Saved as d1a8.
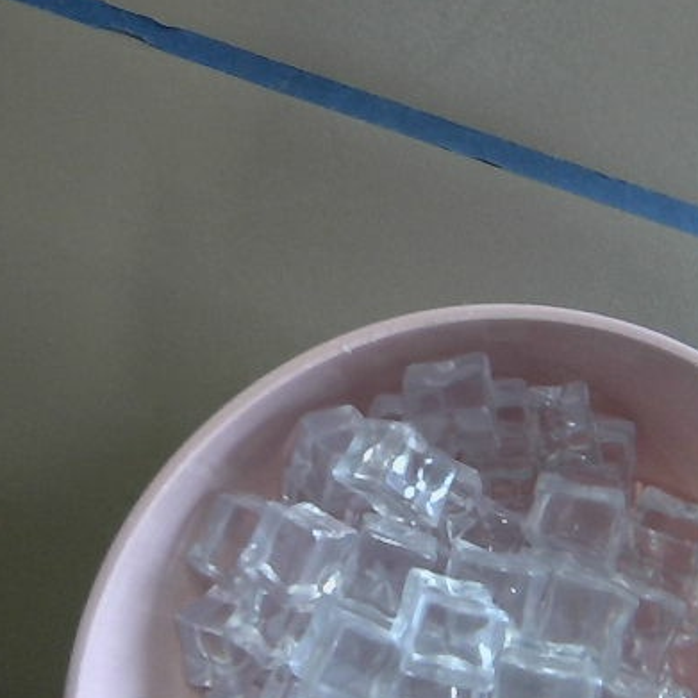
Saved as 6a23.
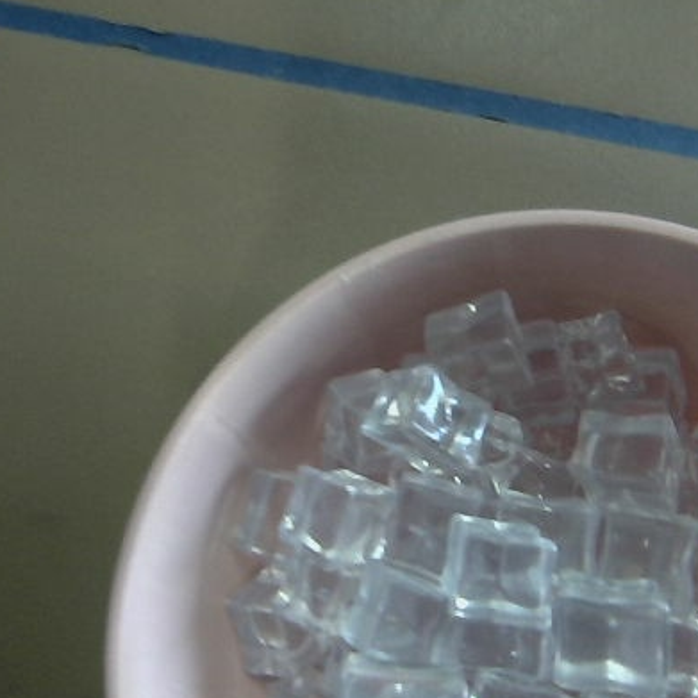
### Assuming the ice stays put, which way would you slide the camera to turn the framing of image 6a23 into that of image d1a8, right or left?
right

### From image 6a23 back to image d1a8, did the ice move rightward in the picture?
no

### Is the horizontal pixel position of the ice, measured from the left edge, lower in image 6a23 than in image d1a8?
no

